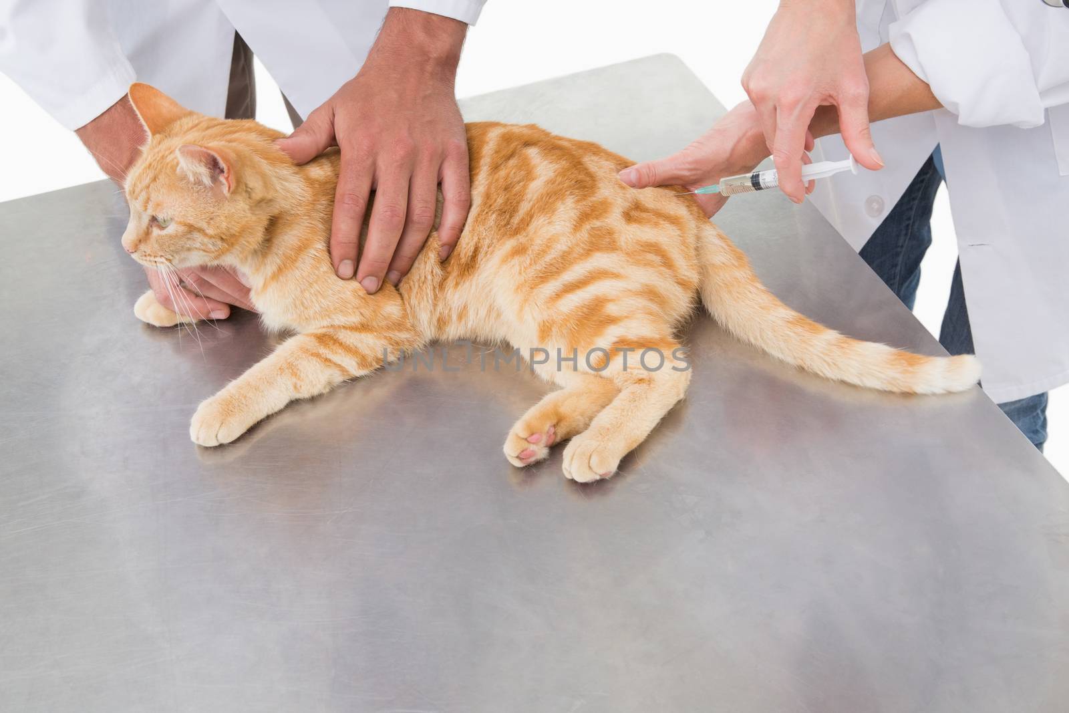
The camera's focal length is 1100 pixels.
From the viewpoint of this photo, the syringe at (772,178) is 63 centimeters away.
